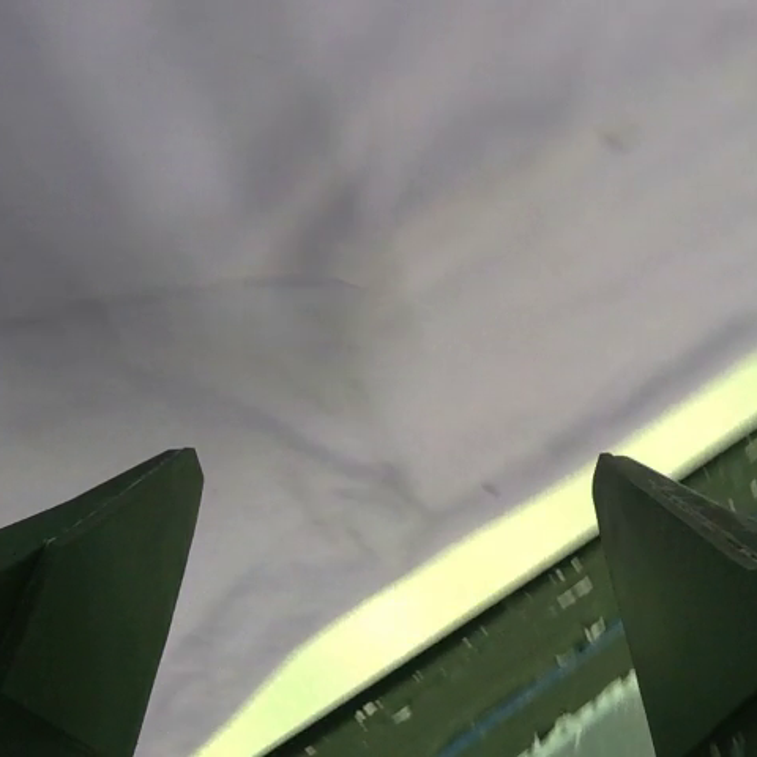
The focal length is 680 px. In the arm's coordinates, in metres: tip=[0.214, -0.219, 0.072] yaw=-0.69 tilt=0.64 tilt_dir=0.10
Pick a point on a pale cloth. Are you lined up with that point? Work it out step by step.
Pale cloth: at (290, 237)
Spot straight below the gripper: (295, 364)
Offset right in the picture: about 0.001 m
Offset up in the picture: about 0.037 m
Picture right, in the arm's axes = (cos(yaw), sin(yaw)) = (cos(-0.69), sin(-0.69)) = (0.771, -0.637)
Picture up, in the arm's axes = (-sin(yaw), cos(yaw)) = (0.637, 0.771)
Move = offset right * picture right + offset up * picture up = 0.001 * (0.771, -0.637) + 0.037 * (0.637, 0.771) = (0.024, 0.028) m
Target = tip + move = (0.214, -0.219) + (0.024, 0.028) = (0.238, -0.191) m
Distance to move = sqrt(0.024^2 + 0.028^2) = 0.037 m
Lined up (within 0.02 m)? 0.037 >= 0.02, so no
